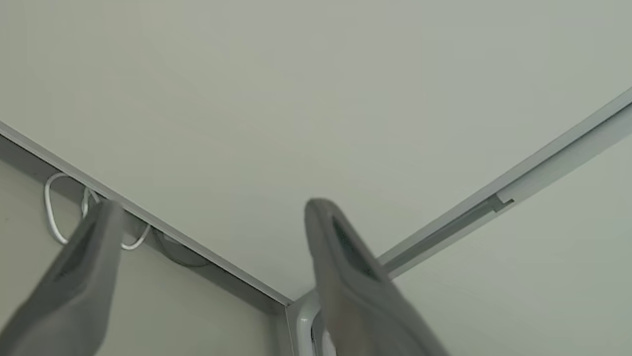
**Can you tell me whether pixel x=596, y=153 or pixel x=287, y=0 is closer to the camera?**
pixel x=287, y=0

**Estimate how far from the lens pixel x=449, y=69 is. (Unit: mm)**
724

**Measure pixel x=27, y=62 to pixel x=104, y=101, straight line. (Unit: mm)**
115

**Give the depth of pixel x=104, y=101 relative to the camera. (Unit: mm)**
664

**Taking 300 mm as the threshold, is pixel x=74, y=109 beyond it from the camera?**
Yep

**What distance separates pixel x=11, y=94 from the camera (mm)?**
634

**Give me the direct distance from pixel x=287, y=0 to pixel x=449, y=69. (Unit: mm)**
253

**Find the distance between pixel x=27, y=62 and the camera. (Unit: mm)**
611

